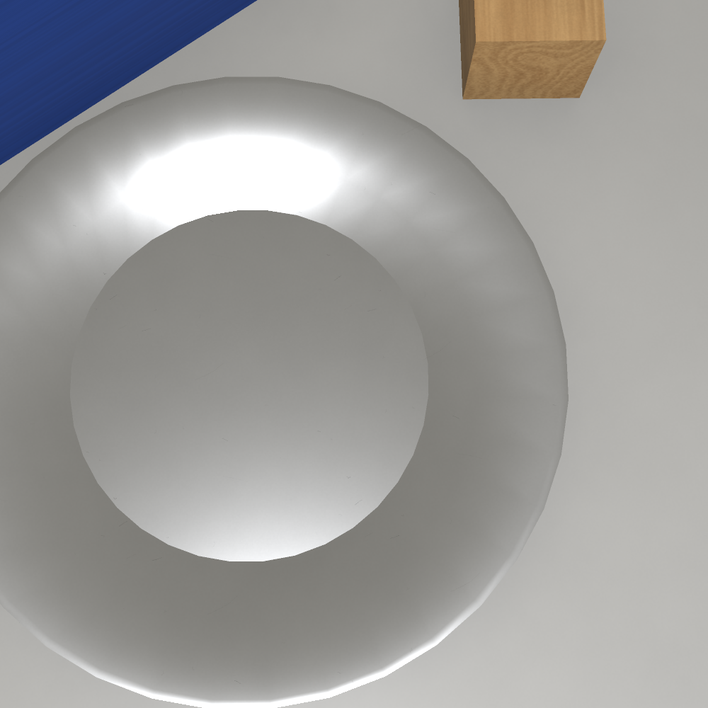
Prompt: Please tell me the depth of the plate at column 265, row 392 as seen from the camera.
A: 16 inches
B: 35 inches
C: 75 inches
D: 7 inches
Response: A

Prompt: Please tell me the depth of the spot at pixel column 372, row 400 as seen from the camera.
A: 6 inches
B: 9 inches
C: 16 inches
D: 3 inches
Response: C

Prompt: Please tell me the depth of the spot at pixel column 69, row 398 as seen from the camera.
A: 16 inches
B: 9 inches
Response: A

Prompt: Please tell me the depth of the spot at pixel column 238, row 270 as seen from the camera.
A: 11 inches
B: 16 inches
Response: B

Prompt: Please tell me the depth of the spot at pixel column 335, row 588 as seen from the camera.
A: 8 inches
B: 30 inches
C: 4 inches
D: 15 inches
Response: D

